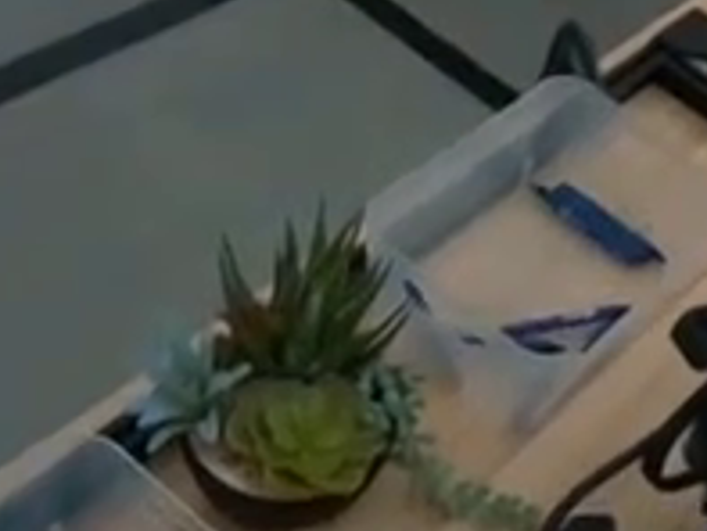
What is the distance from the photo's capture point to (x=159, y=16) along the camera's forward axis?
2216mm

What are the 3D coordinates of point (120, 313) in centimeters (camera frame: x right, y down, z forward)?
(-32.2, 7.5, 177.5)

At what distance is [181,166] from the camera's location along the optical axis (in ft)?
6.520

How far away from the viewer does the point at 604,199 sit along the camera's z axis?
2.521ft

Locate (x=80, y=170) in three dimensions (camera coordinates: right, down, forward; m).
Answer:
(-0.407, -0.141, 1.954)

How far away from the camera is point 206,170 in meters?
1.989

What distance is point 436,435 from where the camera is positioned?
2.065ft

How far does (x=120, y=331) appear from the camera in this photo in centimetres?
175.5

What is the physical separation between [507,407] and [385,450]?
4.55 inches

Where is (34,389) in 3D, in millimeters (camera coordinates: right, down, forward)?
(-417, 172, 1677)

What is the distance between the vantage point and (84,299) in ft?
5.872

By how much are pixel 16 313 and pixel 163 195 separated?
30.9 centimetres

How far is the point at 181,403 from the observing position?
536mm

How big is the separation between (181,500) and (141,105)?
154.5 centimetres

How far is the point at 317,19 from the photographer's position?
2.276m

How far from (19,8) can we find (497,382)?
5.620 ft

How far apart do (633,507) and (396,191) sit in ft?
0.710

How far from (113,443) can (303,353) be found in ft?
0.312
